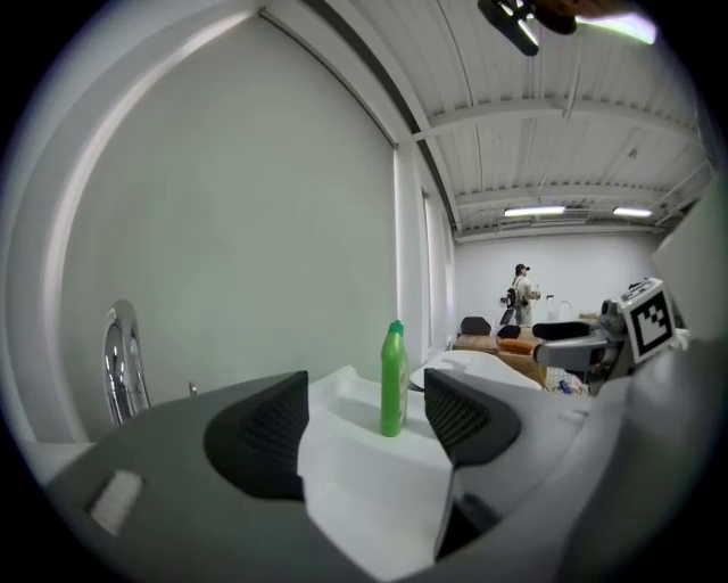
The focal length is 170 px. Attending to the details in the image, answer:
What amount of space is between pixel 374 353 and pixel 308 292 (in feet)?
1.827

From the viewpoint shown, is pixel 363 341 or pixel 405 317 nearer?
pixel 363 341

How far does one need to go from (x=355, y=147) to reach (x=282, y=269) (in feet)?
2.874

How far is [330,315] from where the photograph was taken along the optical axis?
657 millimetres

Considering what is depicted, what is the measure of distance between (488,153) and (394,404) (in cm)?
263.6

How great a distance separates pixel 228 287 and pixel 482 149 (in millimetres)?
2622

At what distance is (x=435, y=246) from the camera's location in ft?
6.806

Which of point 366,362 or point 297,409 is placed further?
point 366,362

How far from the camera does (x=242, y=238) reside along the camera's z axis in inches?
15.29

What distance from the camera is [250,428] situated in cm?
4.1

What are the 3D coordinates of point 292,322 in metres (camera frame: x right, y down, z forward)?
(-0.231, 0.105, 0.514)

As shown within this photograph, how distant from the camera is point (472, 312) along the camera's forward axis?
315.8 cm

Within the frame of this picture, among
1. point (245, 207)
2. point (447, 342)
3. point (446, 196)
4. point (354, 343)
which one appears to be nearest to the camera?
point (245, 207)

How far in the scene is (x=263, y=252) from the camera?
43.8 cm

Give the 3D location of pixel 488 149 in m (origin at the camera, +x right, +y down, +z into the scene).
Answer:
(1.452, -1.661, 1.421)

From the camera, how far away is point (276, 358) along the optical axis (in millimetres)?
453

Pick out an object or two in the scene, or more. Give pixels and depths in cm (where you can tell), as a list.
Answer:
- green bottle (393,379): 28.1 cm
- person (522,295)

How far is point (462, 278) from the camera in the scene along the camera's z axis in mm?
3338
